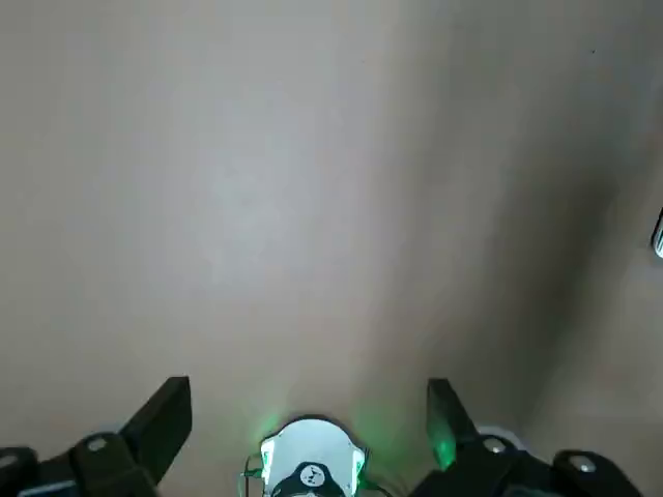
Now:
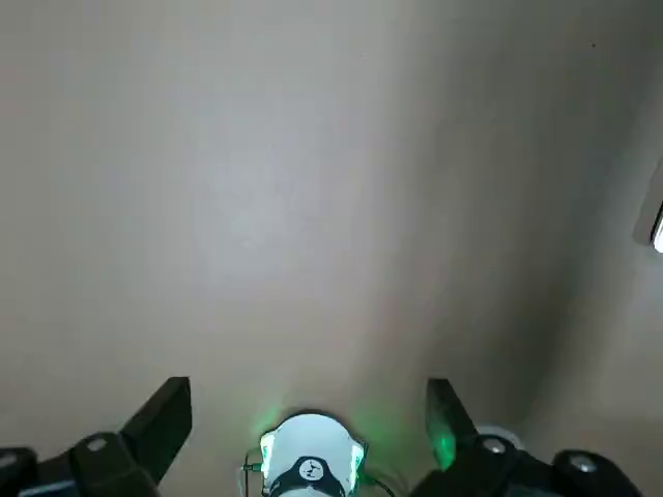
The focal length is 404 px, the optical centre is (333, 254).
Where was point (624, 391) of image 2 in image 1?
[624, 395]
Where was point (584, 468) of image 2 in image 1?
on the gripper
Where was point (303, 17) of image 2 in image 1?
[303, 21]
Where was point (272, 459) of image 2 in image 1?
[273, 465]
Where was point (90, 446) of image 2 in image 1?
on the gripper
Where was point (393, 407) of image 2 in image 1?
[393, 411]
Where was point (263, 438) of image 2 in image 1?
[264, 444]
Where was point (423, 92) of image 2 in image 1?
[423, 97]
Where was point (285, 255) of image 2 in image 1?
[285, 259]
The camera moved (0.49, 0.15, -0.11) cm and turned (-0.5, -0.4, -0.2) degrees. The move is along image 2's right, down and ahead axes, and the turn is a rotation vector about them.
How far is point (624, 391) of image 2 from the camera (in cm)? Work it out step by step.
Same point in image 1: (624, 395)
Lens distortion: small
With the camera's turn undone = (624, 395) rotated by (0.5, 0.4, 0.2) degrees = (627, 393)
Disparity in x = 627 − 624 = 3 px, too small to triangulate
Depth by eye ≈ 68.8 cm
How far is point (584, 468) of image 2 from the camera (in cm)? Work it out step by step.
Same point in image 1: it moves with the camera, so can't triangulate
Depth by eye ≈ 8.7 cm
